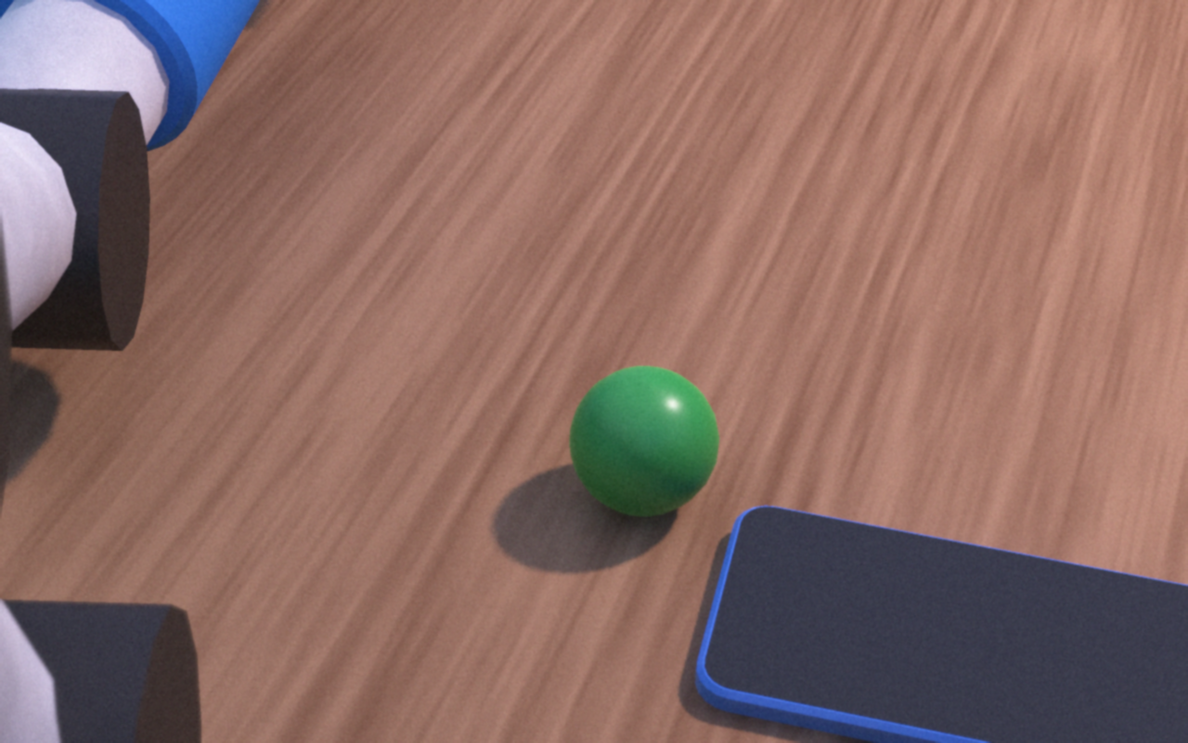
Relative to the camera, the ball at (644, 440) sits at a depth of 57.4 cm.
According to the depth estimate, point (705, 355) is 65.9 cm from the camera.
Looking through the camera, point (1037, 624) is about 56.4 cm away.
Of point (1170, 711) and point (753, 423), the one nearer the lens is point (1170, 711).
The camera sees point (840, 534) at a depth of 58.8 cm.
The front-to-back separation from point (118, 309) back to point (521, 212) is 12.9 cm.
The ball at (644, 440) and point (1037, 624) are 11.7 cm apart.
